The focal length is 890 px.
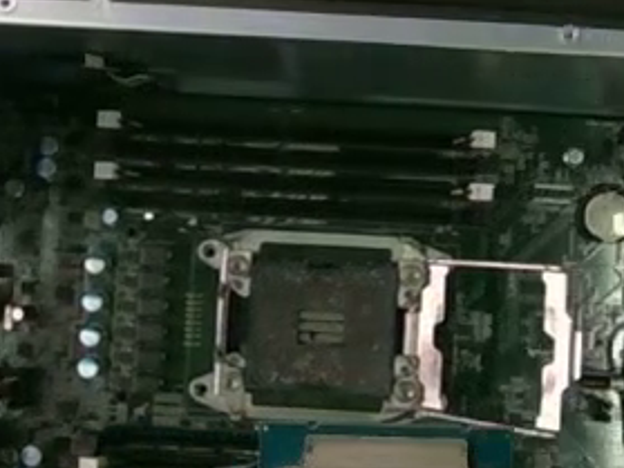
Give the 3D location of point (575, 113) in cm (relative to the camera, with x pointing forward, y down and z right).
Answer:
(35.3, -4.9, 10.6)

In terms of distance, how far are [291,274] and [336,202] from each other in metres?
0.03

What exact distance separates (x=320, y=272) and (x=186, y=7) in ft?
0.54

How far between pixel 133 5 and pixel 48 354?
191 mm

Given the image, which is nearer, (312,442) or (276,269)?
(312,442)

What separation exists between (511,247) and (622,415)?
81 mm

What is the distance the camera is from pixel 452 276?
0.35 metres

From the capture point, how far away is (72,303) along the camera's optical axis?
36.2 cm

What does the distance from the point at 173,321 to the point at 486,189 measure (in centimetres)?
13.5

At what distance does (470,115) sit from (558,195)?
0.159 ft

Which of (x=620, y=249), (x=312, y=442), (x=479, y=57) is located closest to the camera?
(x=312, y=442)

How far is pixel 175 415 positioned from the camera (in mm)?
362

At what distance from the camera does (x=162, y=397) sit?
362 millimetres

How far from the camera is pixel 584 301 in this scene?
0.36 metres

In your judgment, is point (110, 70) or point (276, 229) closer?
point (110, 70)

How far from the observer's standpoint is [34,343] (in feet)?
1.19

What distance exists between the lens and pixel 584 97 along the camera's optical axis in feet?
1.00

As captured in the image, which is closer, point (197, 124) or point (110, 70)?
point (110, 70)

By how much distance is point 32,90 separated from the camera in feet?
1.17

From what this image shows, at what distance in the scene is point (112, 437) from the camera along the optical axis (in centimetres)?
35.6

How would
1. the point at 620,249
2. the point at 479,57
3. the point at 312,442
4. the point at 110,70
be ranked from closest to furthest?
the point at 312,442 < the point at 479,57 < the point at 110,70 < the point at 620,249

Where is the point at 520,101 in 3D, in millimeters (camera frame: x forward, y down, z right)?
(347, -52, 82)

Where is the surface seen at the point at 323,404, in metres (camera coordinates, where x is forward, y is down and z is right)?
(0.359, 0.068, 0.005)
